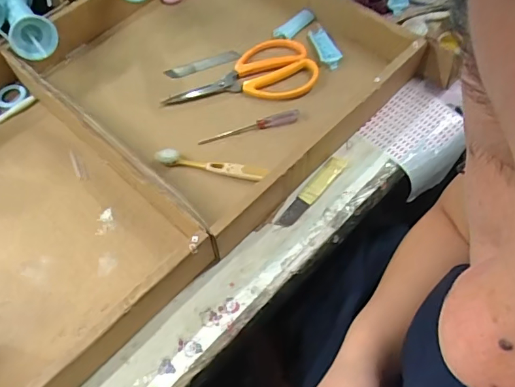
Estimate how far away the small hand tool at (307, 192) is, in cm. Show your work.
Edges: (341, 158), (280, 226)
True size parallel to the image plane ≈ 10.0 cm
Size in the image = √((341 − 280)² + (226 − 158)²) = 91 px
Focal length ≈ 470 px
Depth = focal length × true size ÷ size in the image = 470 × 10.0 ÷ 91 = 51.6 cm
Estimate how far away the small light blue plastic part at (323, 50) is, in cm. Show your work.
Edges: (310, 29), (337, 67)
True size parallel to the image plane ≈ 6.0 cm
Size in the image = √((337 − 310)² + (67 − 29)²) = 47 px
Depth = focal length × true size ÷ size in the image = 470 × 6.0 ÷ 47 = 60.0 cm
